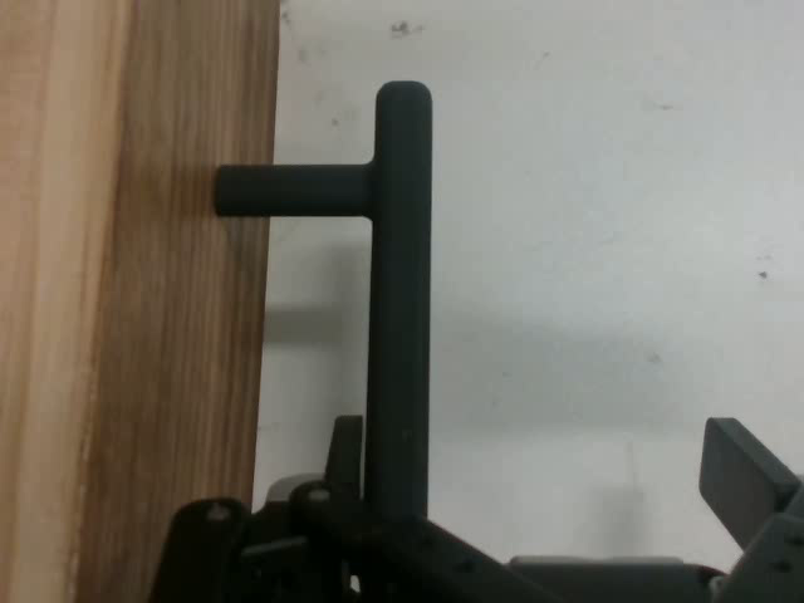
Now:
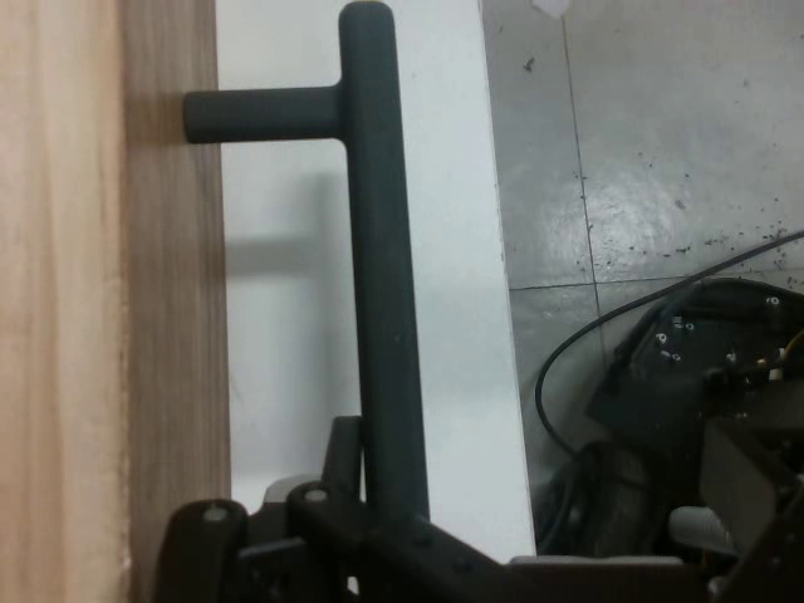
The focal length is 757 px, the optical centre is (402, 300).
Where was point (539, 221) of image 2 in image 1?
out of view
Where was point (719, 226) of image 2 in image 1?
out of view
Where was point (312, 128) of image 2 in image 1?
moved
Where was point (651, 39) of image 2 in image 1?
out of view
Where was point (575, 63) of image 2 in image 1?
out of view
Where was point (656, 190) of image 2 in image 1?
out of view
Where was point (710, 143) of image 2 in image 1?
out of view
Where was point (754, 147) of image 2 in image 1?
out of view
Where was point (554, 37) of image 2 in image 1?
out of view
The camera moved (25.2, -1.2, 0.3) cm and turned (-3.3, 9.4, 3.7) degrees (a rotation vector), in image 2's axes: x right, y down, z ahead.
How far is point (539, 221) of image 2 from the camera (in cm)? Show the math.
In image 1: out of view, so can't triangulate
Estimated depth ≈ 87.8 cm
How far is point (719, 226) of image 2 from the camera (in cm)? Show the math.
In image 1: out of view, so can't triangulate
Estimated depth ≈ 88.6 cm
